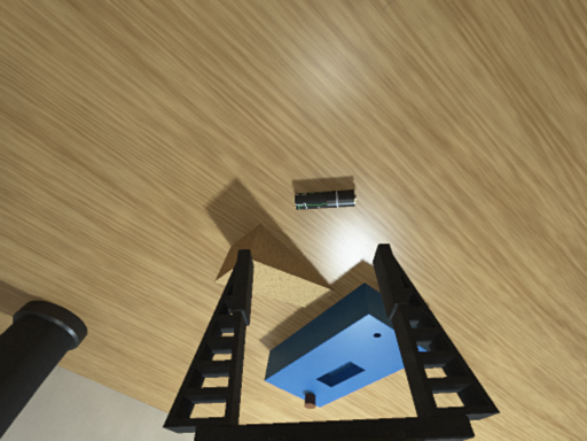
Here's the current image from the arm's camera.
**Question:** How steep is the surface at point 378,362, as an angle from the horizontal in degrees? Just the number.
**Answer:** 0

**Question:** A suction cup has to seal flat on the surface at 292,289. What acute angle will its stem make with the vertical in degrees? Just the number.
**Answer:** 23

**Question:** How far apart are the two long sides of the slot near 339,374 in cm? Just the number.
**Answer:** 2.5

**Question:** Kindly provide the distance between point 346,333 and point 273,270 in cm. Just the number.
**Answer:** 10.5

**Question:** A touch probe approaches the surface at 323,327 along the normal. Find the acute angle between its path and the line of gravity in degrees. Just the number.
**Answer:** 90

